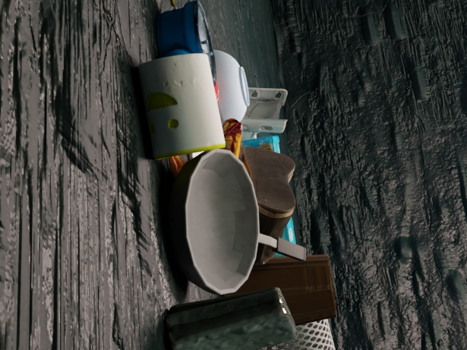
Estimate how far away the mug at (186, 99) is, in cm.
78.3
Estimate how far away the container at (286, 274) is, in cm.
111.5
